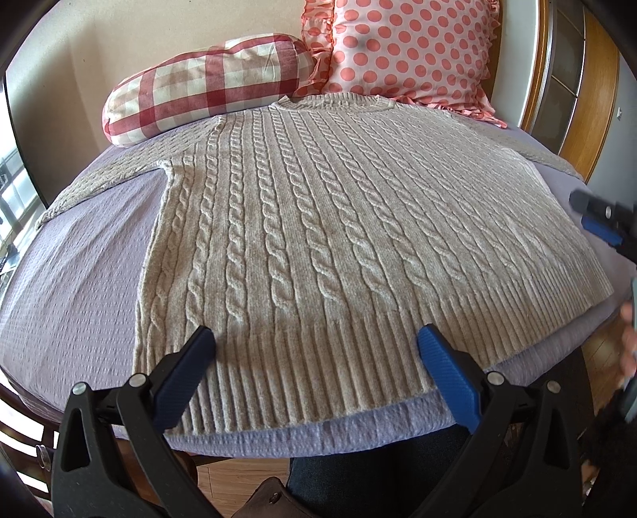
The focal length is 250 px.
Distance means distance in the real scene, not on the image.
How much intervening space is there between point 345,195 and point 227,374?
149 millimetres

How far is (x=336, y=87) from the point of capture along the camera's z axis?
0.391 meters

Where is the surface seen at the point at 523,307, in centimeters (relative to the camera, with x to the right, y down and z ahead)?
(13.6, 3.1, 11.6)

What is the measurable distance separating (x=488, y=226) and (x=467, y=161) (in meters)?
0.126

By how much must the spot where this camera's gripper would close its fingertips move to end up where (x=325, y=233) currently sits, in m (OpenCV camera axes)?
(0.006, -0.052, 0.028)

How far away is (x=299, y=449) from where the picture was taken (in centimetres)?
8.5

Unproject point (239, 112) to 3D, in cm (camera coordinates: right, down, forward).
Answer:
(-13.6, -25.8, 35.6)

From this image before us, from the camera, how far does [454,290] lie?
0.421 feet

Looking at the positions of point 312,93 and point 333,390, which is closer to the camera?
point 333,390

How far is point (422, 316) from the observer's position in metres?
0.120

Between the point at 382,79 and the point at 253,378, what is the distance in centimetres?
51.9

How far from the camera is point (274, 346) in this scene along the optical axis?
0.369 feet

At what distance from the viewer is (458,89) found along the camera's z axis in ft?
1.291

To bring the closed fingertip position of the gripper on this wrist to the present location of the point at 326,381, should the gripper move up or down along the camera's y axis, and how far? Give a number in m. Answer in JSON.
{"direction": "down", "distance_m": 0.019}

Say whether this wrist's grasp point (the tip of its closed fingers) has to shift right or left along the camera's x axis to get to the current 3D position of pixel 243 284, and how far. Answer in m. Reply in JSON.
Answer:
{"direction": "left", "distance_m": 0.041}

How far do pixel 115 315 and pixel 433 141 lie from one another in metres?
0.387

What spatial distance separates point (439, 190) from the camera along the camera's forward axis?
0.195 m

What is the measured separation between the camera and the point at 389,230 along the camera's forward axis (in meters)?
0.160

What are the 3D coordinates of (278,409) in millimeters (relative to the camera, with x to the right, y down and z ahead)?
(-17, 65, 93)

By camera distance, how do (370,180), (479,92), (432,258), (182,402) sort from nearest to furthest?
(182,402), (432,258), (370,180), (479,92)

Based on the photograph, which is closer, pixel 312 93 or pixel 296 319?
pixel 296 319

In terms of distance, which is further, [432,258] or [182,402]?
[432,258]

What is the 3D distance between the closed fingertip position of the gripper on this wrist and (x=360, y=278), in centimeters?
3.5

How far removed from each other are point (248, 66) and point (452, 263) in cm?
43.1

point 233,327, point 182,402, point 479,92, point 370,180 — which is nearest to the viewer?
point 182,402

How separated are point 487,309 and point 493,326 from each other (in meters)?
0.012

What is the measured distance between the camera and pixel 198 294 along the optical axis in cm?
12.7
